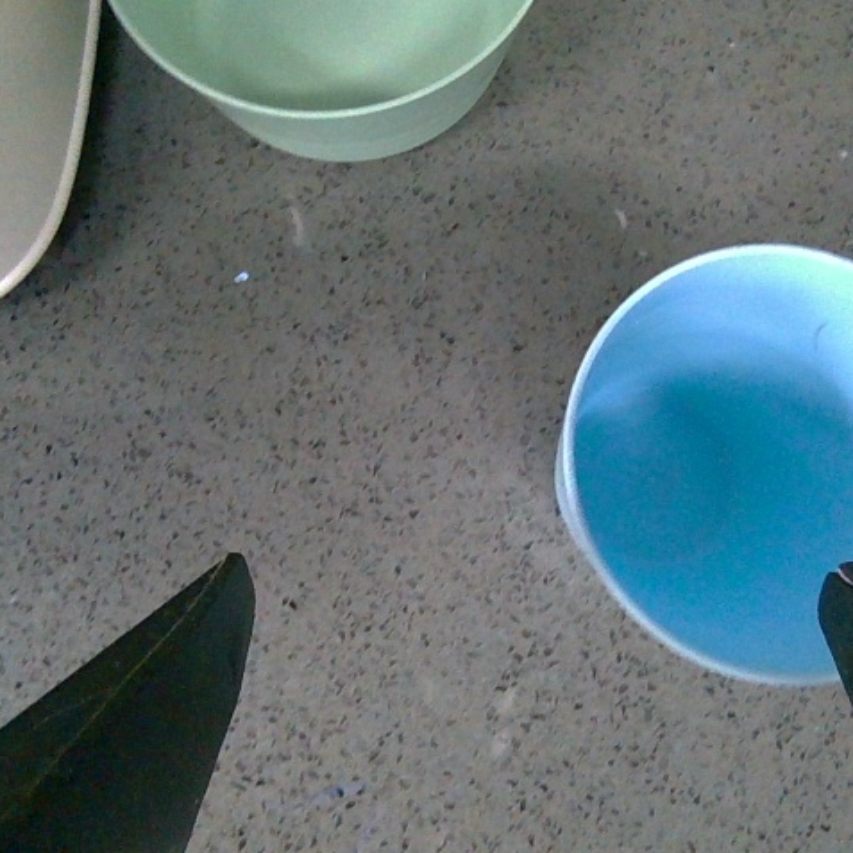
From the tips of the fingers, how far is it to the cup at <689, 476> (centimetres)? Round it. -> 12 centimeters in a straight line.
